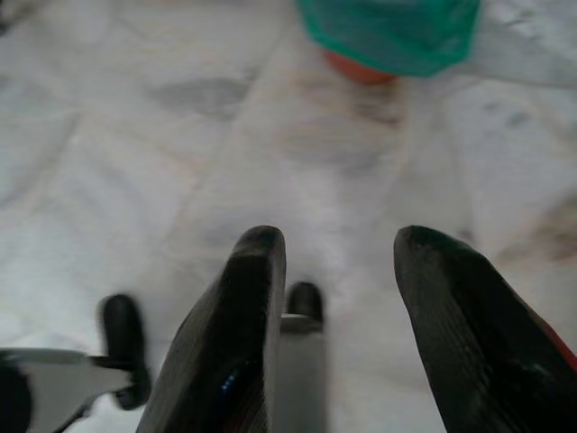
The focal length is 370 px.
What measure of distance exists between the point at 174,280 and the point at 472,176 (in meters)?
0.552

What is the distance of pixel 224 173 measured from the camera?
2.080 ft

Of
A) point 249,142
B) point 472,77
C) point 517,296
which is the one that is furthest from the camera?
point 472,77

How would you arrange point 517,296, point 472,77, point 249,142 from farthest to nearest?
point 472,77 → point 249,142 → point 517,296

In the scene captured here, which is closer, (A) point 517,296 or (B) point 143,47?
(A) point 517,296

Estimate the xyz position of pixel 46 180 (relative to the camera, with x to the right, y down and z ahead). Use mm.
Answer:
(-457, -61, 673)

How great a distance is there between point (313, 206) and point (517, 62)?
548mm

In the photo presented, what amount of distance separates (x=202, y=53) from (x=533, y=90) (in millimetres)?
680

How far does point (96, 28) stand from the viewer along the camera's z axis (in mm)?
770

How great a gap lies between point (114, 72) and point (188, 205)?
0.358 m

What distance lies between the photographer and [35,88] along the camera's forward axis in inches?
29.68

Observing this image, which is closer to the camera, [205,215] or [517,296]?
[517,296]

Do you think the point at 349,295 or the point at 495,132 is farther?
the point at 495,132

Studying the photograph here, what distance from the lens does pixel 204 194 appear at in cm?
62.7

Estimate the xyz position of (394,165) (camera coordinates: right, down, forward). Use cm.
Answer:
(18.4, -8.4, 63.6)

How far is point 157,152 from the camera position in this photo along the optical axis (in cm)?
65.7

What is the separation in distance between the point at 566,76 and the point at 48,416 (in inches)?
40.19

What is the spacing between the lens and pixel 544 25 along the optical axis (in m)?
0.772

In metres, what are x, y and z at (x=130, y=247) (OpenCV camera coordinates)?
(-0.274, 0.059, 0.619)

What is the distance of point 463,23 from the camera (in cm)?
45.3

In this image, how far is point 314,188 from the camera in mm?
631

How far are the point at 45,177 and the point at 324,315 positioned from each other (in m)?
0.575

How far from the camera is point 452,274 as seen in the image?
0.069 meters
